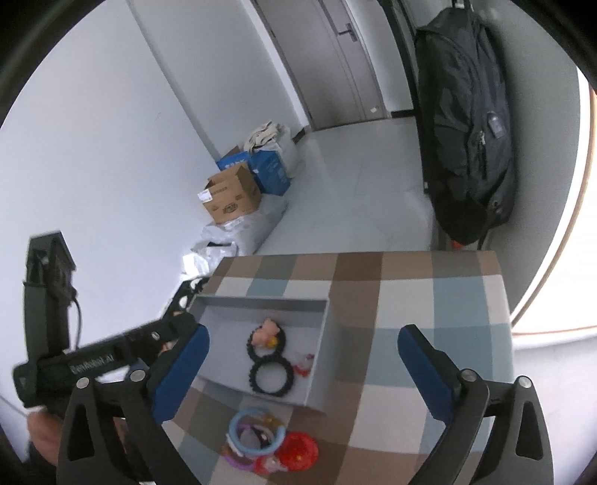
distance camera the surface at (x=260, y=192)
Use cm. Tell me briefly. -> The depth of the surface at (x=260, y=192) is 129.0 centimetres.
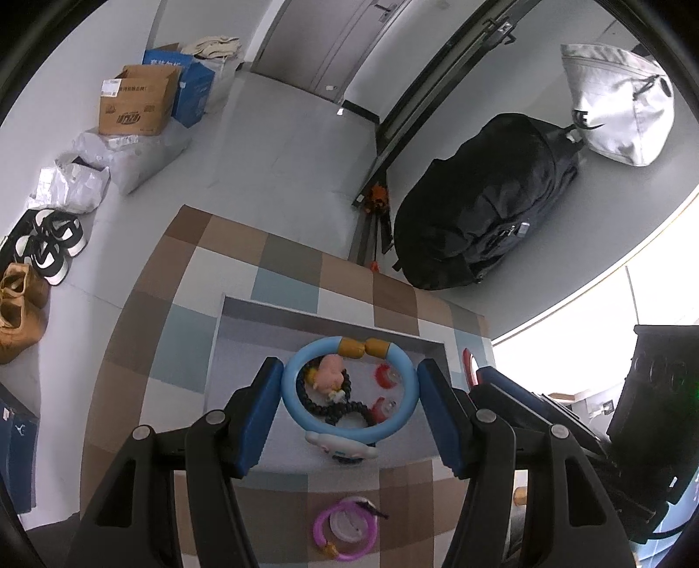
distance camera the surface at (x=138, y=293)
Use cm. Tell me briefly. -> The depth of the surface at (x=138, y=293) is 16.5 centimetres.
